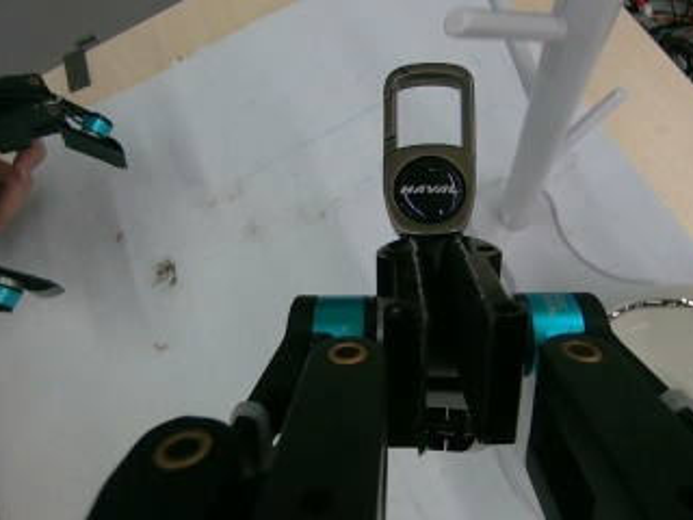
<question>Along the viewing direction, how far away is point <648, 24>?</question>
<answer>1.030 meters.</answer>
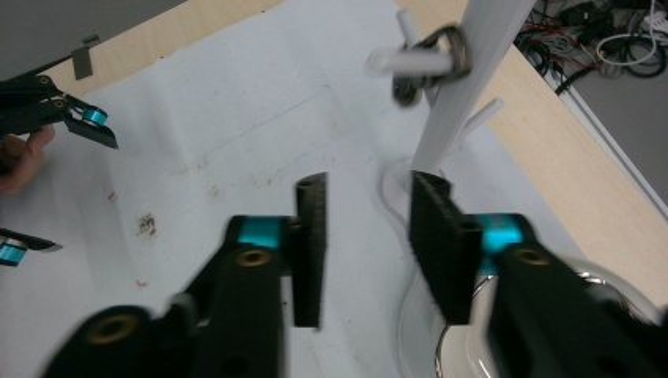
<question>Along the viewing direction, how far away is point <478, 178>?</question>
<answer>0.311 meters.</answer>
